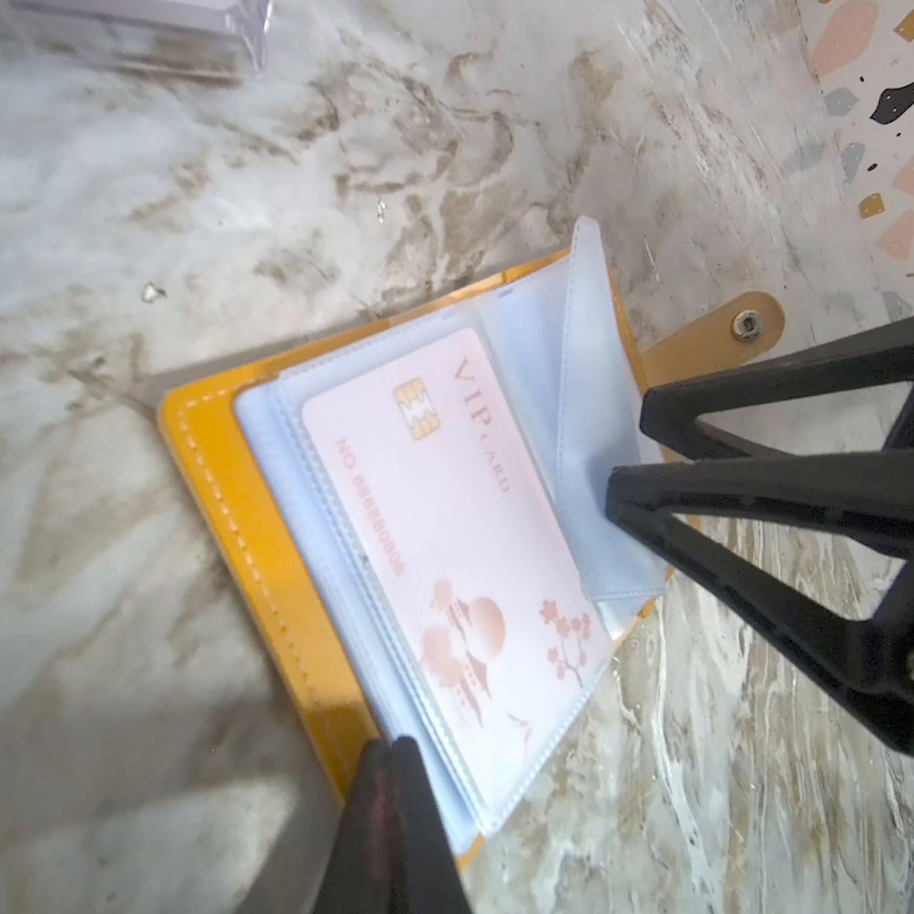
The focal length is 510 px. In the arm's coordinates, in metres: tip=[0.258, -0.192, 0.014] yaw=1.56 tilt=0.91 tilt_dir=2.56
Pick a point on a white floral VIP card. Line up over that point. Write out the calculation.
White floral VIP card: pixel (415, 433)
Spot straight below the gripper: (361, 771)
Error right in the image ≈ 0.005 m
Error up in the image ≈ 0.061 m
Image right, in the arm's axes = (cos(yaw), sin(yaw)) = (cos(1.56), sin(1.56)) = (0.011, 1.000)
Image up, in the arm's axes = (-sin(yaw), cos(yaw)) = (-1.000, 0.011)
Move = error right · image right + error up · image up = 0.005 · (0.011, 1.000) + 0.061 · (-1.000, 0.011) = (-0.061, 0.006) m
New position = tip + move = (0.258, -0.192) + (-0.061, 0.006) = (0.197, -0.186) m
Distance to move = √((-0.061)² + 0.006²) = 0.061 m
Lined up to begin with (within 0.02 m)? 0.061 ≥ 0.02, so no
